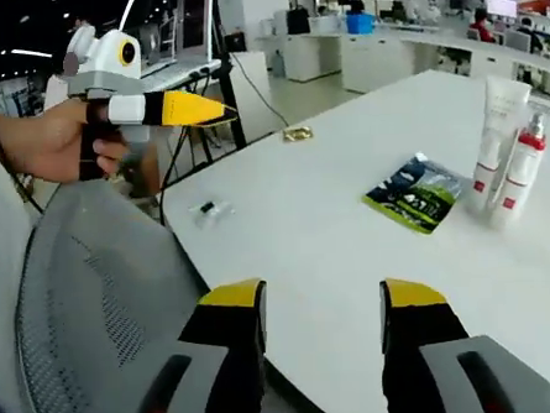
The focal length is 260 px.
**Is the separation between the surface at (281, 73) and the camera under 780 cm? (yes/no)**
yes

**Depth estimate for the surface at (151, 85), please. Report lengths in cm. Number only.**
47.4

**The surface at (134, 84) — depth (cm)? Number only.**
22.7

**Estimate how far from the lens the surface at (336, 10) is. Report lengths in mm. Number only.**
3986

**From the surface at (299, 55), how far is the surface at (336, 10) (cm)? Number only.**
205.4

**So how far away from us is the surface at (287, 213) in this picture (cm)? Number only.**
37.4

